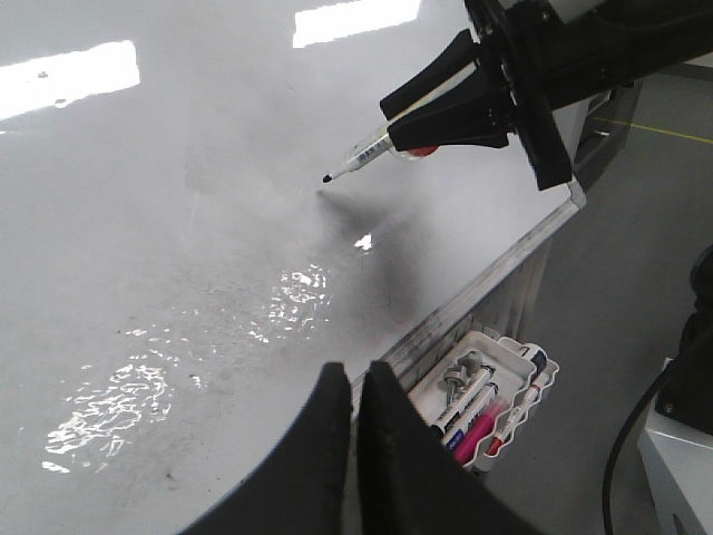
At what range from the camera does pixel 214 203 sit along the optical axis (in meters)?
0.337

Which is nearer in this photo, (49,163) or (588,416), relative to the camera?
(49,163)

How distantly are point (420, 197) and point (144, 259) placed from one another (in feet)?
0.808

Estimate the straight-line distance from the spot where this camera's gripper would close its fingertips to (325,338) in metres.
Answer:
0.252

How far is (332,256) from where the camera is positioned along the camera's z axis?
0.390 metres

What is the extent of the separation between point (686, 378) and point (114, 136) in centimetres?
47.7

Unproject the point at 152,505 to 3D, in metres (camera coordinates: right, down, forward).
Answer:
(-0.099, 0.125, 0.267)

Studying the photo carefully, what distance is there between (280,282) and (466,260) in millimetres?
200

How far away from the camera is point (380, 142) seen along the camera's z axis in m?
0.372

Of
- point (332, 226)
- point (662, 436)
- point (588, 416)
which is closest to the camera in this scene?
point (332, 226)

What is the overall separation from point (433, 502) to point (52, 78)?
0.306 m

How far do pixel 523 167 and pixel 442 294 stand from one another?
0.219 metres

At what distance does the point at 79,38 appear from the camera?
1.012ft

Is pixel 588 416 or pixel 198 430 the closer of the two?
pixel 198 430

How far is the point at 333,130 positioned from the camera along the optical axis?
0.423 metres

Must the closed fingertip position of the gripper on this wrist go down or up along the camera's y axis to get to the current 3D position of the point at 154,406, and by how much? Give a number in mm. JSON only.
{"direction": "down", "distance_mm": 49}

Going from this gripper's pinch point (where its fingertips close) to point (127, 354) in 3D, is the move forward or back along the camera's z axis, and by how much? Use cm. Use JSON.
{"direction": "forward", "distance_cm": 16.4}

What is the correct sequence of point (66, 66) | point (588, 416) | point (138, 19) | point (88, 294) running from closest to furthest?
point (88, 294) < point (66, 66) < point (138, 19) < point (588, 416)

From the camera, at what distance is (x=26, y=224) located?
0.266 metres

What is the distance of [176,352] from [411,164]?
0.861 ft

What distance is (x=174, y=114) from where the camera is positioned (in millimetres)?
335

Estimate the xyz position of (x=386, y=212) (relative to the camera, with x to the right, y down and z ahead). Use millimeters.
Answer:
(23, -26, 438)

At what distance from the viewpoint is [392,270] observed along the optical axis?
42.6cm

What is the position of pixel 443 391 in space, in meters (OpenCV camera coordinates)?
(0.094, 0.159, 0.597)

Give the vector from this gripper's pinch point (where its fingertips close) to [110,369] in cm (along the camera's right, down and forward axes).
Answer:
(-12.1, 2.8, 15.7)

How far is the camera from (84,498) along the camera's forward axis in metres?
0.250

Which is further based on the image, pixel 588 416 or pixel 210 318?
pixel 588 416
